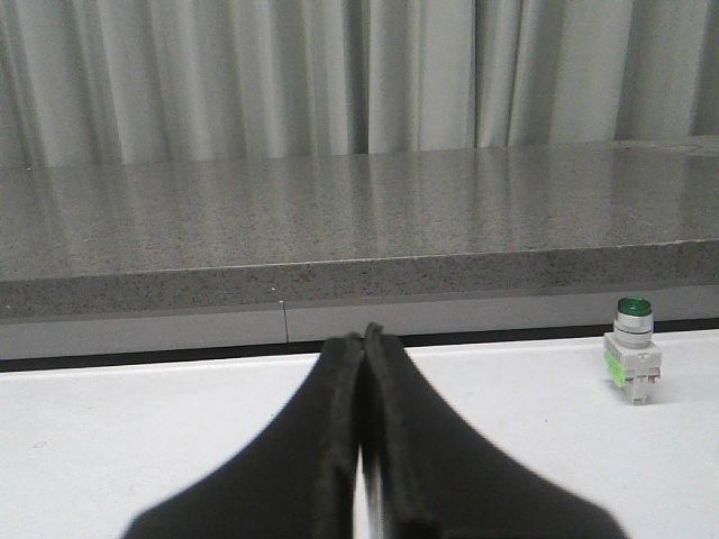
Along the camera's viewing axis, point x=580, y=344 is 538 mm out.
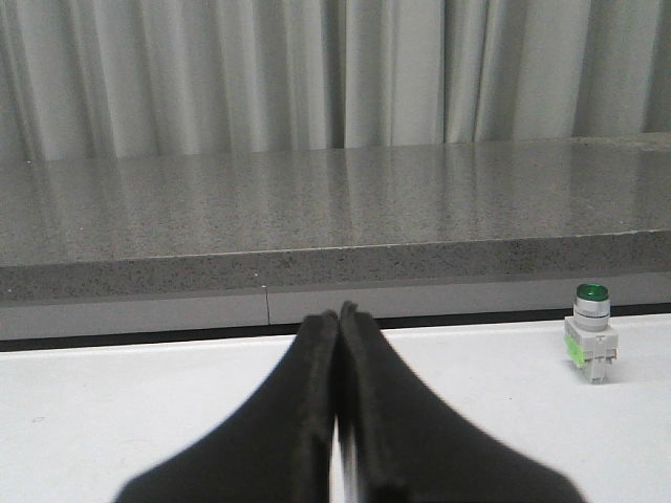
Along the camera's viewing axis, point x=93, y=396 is 457 mm out.
